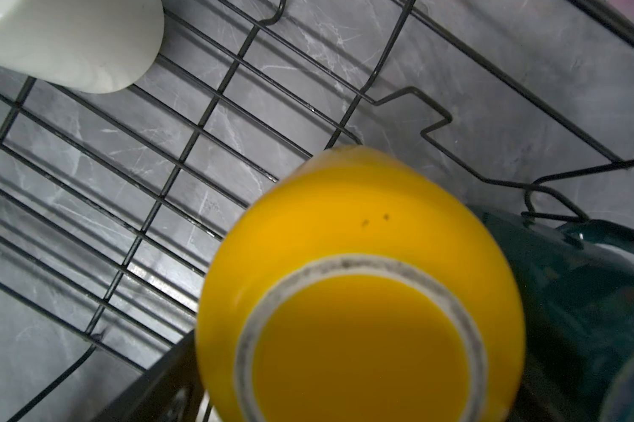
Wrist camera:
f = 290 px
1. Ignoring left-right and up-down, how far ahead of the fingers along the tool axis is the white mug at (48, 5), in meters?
0.070
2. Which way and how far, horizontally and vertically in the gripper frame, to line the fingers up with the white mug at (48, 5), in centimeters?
left 11.7, then up 9.6
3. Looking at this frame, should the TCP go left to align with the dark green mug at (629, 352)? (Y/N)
N.
